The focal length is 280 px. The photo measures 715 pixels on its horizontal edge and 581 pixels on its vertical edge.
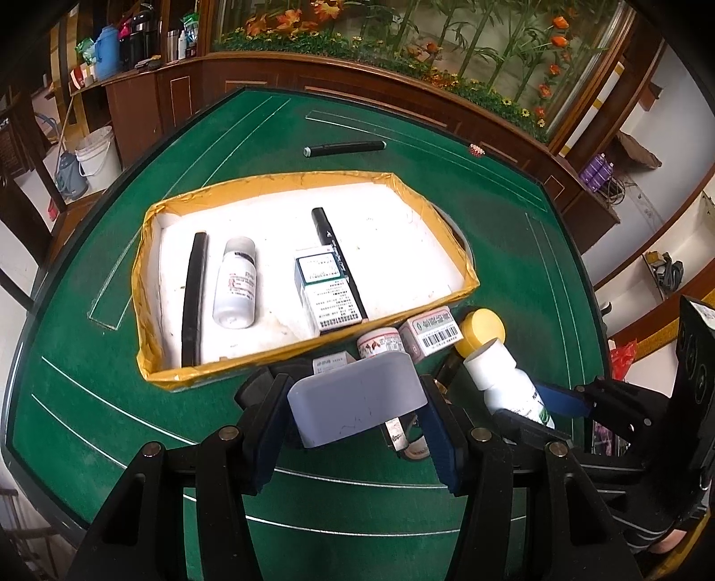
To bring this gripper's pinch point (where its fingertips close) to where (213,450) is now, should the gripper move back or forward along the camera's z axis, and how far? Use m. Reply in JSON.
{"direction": "back", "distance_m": 0.064}

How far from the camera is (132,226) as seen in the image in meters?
0.234

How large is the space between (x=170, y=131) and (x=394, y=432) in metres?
0.538

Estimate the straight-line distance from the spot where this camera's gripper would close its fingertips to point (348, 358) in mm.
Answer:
46

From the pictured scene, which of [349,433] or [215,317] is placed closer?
[349,433]

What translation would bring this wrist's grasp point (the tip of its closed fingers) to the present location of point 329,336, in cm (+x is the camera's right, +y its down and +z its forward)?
(-1.5, -1.6, 5.0)

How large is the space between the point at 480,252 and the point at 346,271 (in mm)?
213

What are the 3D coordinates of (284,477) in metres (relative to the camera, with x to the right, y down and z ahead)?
(-0.050, 0.126, 0.170)

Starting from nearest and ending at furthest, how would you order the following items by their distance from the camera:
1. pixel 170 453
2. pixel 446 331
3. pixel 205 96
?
pixel 170 453
pixel 446 331
pixel 205 96

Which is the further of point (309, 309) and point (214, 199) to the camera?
point (214, 199)

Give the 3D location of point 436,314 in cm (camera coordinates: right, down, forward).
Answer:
(7.2, 0.6, 22.7)

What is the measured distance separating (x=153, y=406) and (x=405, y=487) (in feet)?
0.702

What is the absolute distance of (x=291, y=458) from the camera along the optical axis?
179mm

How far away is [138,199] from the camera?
0.834 feet

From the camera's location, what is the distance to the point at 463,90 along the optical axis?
2.856 feet

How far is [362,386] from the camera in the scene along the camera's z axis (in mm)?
93

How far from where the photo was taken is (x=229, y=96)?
16.46 inches

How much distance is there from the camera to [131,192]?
25.6 cm

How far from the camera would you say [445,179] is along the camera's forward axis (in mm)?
410

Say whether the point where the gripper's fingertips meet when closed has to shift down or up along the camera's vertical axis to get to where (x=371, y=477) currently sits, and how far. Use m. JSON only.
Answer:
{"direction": "down", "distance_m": 0.097}

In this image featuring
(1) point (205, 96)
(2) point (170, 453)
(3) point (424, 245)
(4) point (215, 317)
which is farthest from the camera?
(1) point (205, 96)

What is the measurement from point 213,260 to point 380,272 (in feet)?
0.546

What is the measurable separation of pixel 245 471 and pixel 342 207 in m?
0.291

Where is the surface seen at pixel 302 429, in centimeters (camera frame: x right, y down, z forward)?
(-1.7, 4.2, 8.6)

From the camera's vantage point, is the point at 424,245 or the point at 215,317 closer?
the point at 215,317

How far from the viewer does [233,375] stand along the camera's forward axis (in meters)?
0.181

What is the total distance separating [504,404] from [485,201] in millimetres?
394
